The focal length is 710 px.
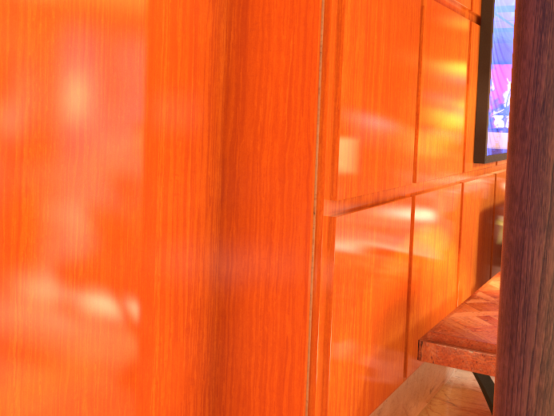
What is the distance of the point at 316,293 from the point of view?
2.19 m

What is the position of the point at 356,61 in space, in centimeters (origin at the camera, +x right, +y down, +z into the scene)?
(25, -46, 222)

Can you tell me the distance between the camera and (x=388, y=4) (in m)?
2.42

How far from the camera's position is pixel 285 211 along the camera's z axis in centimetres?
218

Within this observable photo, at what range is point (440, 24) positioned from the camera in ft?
9.86

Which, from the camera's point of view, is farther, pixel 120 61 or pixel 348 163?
pixel 348 163

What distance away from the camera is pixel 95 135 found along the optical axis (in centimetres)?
174

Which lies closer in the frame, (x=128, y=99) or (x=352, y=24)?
(x=128, y=99)

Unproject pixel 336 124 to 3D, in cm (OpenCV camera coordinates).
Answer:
(18, -25, 215)

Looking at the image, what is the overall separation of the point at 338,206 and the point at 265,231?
0.24m

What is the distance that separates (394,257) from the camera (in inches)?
107

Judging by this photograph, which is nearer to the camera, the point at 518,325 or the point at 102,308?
the point at 518,325

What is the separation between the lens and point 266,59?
2.16 meters

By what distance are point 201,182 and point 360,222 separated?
56cm

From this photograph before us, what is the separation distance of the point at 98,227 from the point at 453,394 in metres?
2.42

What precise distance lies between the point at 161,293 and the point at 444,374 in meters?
2.15

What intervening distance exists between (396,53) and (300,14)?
583mm

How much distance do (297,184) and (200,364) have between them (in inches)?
25.8

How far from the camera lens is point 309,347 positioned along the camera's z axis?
2217 millimetres

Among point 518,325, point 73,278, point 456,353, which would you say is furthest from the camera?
point 456,353

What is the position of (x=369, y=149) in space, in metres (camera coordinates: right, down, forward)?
(0.31, -0.20, 2.39)

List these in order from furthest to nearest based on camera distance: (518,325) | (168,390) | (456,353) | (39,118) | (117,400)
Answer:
(456,353) > (168,390) > (117,400) > (39,118) > (518,325)

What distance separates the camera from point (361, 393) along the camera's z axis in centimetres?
252
